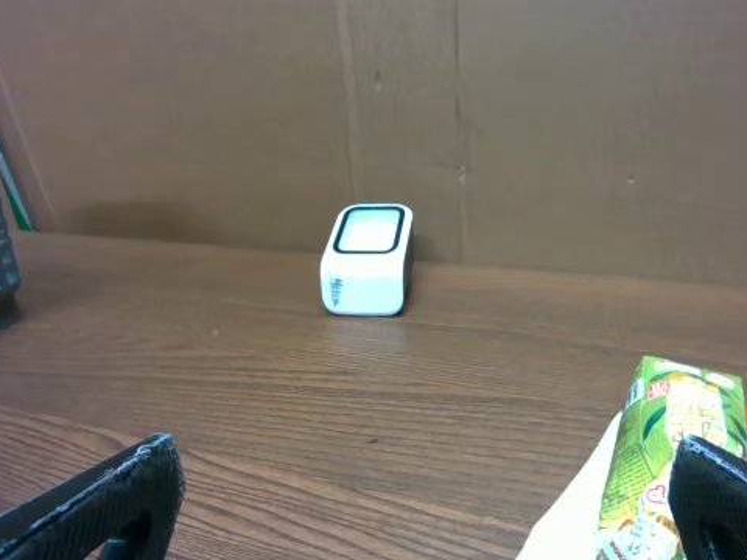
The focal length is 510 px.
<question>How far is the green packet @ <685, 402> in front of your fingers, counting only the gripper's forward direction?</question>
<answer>14cm ahead.</answer>
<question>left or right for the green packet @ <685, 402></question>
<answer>Right, no doubt.</answer>
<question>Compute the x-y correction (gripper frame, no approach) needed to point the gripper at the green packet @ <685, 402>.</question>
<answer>Move the gripper 13cm right and 9cm down.</answer>
